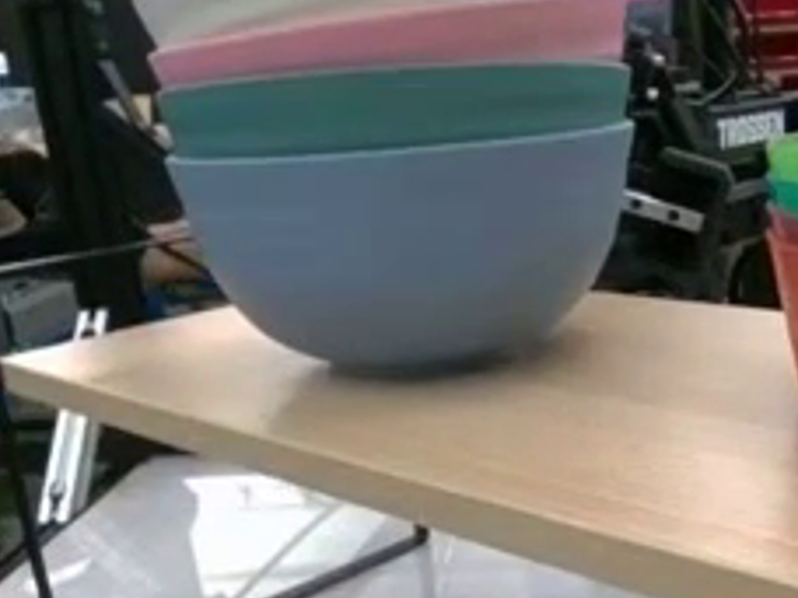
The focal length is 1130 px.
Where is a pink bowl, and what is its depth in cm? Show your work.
Position in the image: (558, 26)
Endpoints: (154, 54), (622, 21)
Span in the image = √((622 − 154)² + (54 − 21)²) = 469 px
True span ≈ 14.3 cm
Distance = focal length × true span ÷ span in the image = 1130 × 14.3 ÷ 469 = 34.5 cm
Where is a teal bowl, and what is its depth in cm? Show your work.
Position in the image: (379, 110)
Endpoints: (166, 124), (627, 91)
Span in the image = √((627 − 166)² + (124 − 91)²) = 462 px
True span ≈ 14.6 cm
Distance = focal length × true span ÷ span in the image = 1130 × 14.6 ÷ 462 = 35.7 cm
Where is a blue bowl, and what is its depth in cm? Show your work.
Position in the image: (404, 260)
Endpoints: (215, 271), (610, 239)
Span in the image = √((610 − 215)² + (271 − 239)²) = 396 px
True span ≈ 13.2 cm
Distance = focal length × true span ÷ span in the image = 1130 × 13.2 ÷ 396 = 37.7 cm
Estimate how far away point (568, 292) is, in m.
0.389
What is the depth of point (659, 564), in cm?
24.1
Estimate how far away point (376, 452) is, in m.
0.314
